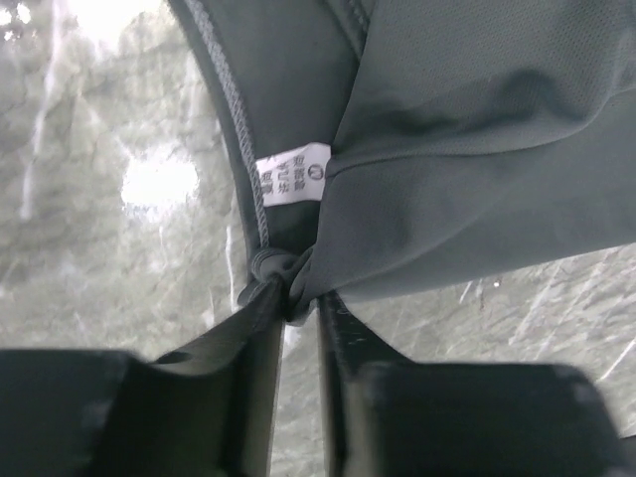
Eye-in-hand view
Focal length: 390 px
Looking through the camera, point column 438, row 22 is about 0.14 meters away.
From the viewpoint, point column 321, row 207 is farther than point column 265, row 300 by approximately 0.05 meters.
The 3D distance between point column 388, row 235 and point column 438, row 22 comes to 0.08 meters.
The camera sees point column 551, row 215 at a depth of 0.20 meters.
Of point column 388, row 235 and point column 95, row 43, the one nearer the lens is point column 95, row 43.
